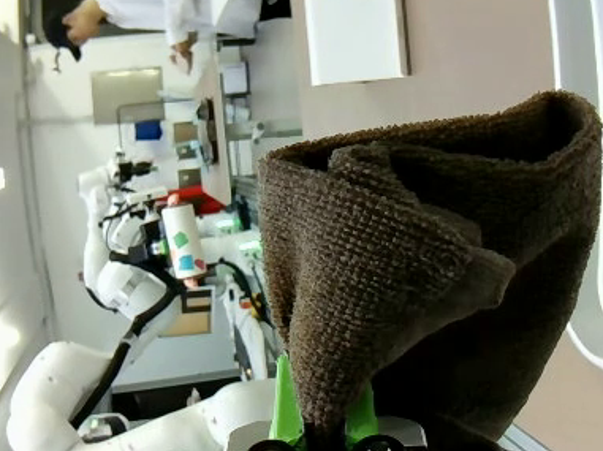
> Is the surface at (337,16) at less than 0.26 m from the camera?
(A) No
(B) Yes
(A)
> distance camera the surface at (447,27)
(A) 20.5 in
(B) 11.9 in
(A)
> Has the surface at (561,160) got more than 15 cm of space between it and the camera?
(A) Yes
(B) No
(B)
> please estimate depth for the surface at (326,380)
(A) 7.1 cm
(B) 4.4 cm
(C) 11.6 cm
(C)
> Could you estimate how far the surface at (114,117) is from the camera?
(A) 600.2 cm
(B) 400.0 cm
(A)
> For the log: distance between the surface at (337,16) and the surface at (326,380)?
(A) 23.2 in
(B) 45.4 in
(A)
